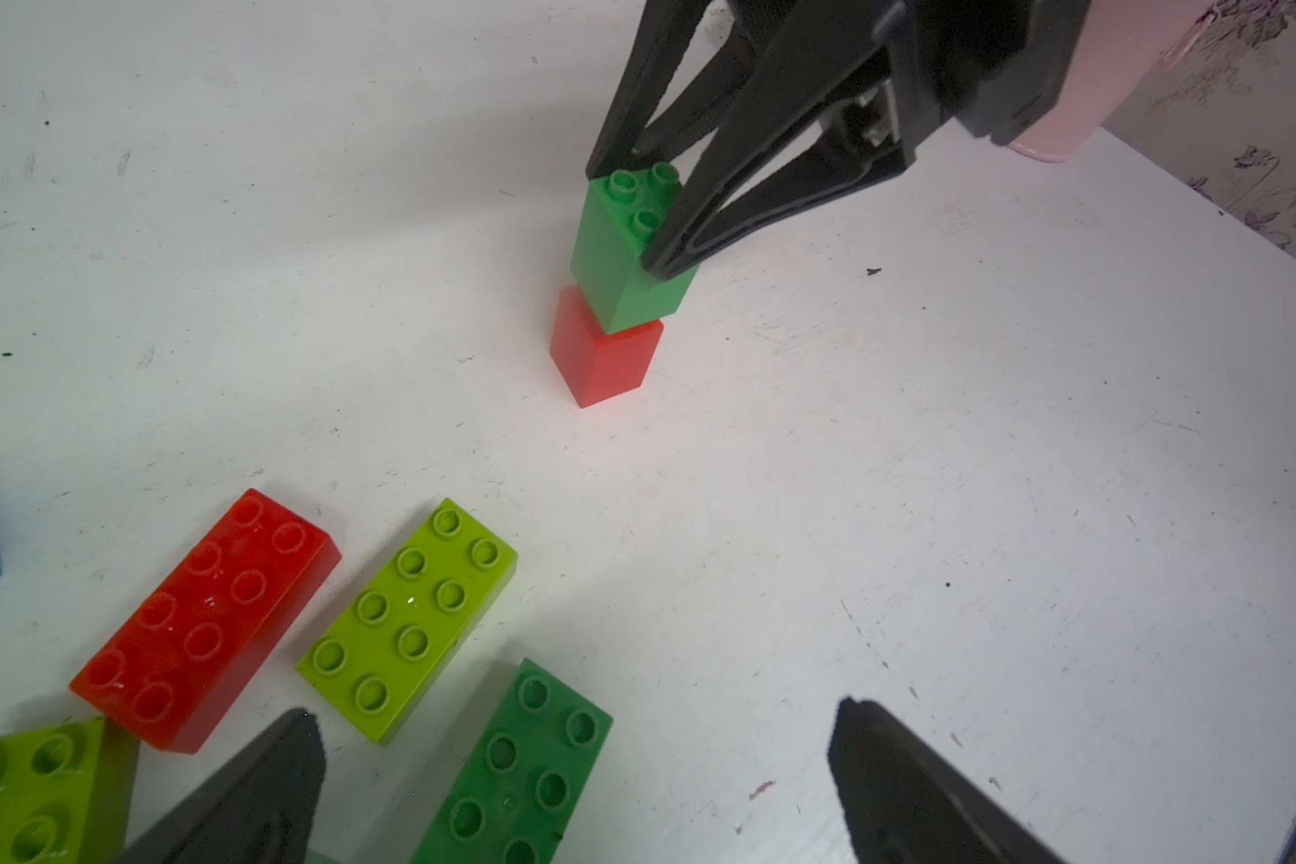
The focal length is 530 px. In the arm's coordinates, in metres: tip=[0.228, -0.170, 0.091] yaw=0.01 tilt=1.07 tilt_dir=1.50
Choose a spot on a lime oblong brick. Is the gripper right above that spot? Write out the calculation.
Lime oblong brick: at (411, 616)
Spot straight below the gripper: (550, 761)
Gap right in the image: about -0.044 m
Gap up in the image: about 0.035 m
Image right, in the arm's axes = (cos(yaw), sin(yaw)) = (cos(0.01), sin(0.01)) = (1.000, 0.010)
Image up, in the arm's axes = (-sin(yaw), cos(yaw)) = (-0.010, 1.000)
Move = gap right * image right + gap up * image up = -0.044 * (1.000, 0.010) + 0.035 * (-0.010, 1.000) = (-0.044, 0.035) m
Goal = tip + move = (0.228, -0.170) + (-0.044, 0.035) = (0.184, -0.135) m
Length of the move = sqrt((-0.044)^2 + 0.035^2) = 0.056 m
Lined up (within 0.02 m)? 0.056 >= 0.02, so no
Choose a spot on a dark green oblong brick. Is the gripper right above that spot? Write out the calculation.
Dark green oblong brick: at (509, 792)
Spot straight below the gripper: (550, 761)
Gap right in the image: about -0.011 m
Gap up in the image: about -0.007 m
Image right, in the arm's axes = (cos(yaw), sin(yaw)) = (cos(0.01), sin(0.01)) = (1.000, 0.010)
Image up, in the arm's axes = (-sin(yaw), cos(yaw)) = (-0.010, 1.000)
Move = gap right * image right + gap up * image up = -0.011 * (1.000, 0.010) + (-0.007) * (-0.010, 1.000) = (-0.011, -0.007) m
Goal = tip + move = (0.228, -0.170) + (-0.011, -0.007) = (0.217, -0.177) m
Length of the move = sqrt((-0.011)^2 + (-0.007)^2) = 0.013 m
Lined up (within 0.02 m)? 0.013 < 0.02, so yes
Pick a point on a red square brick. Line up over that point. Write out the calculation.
Red square brick: at (603, 352)
Spot straight below the gripper: (550, 761)
Gap right in the image: about 0.014 m
Gap up in the image: about 0.127 m
Image right, in the arm's axes = (cos(yaw), sin(yaw)) = (cos(0.01), sin(0.01)) = (1.000, 0.010)
Image up, in the arm's axes = (-sin(yaw), cos(yaw)) = (-0.010, 1.000)
Move = gap right * image right + gap up * image up = 0.014 * (1.000, 0.010) + 0.127 * (-0.010, 1.000) = (0.013, 0.127) m
Goal = tip + move = (0.228, -0.170) + (0.013, 0.127) = (0.241, -0.043) m
Length of the move = sqrt(0.013^2 + 0.127^2) = 0.128 m
Lined up to begin with (within 0.02 m)? 0.128 >= 0.02, so no
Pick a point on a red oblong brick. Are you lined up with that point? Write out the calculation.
Red oblong brick: at (207, 623)
Spot straight below the gripper: (550, 761)
Gap right in the image: about -0.097 m
Gap up in the image: about 0.030 m
Image right, in the arm's axes = (cos(yaw), sin(yaw)) = (cos(0.01), sin(0.01)) = (1.000, 0.010)
Image up, in the arm's axes = (-sin(yaw), cos(yaw)) = (-0.010, 1.000)
Move = gap right * image right + gap up * image up = -0.097 * (1.000, 0.010) + 0.030 * (-0.010, 1.000) = (-0.097, 0.029) m
Goal = tip + move = (0.228, -0.170) + (-0.097, 0.029) = (0.131, -0.141) m
Length of the move = sqrt((-0.097)^2 + 0.029^2) = 0.101 m
Lined up (within 0.02 m)? 0.101 >= 0.02, so no
